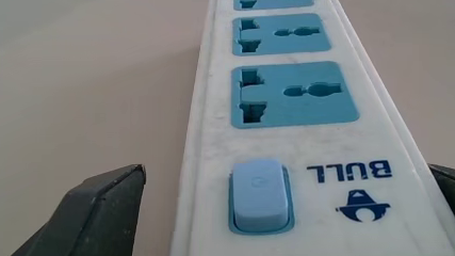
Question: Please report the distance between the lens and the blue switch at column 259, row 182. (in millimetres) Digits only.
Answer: 84

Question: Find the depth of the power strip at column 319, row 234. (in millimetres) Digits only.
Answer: 77

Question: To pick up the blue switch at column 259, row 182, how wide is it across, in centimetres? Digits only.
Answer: 1.2

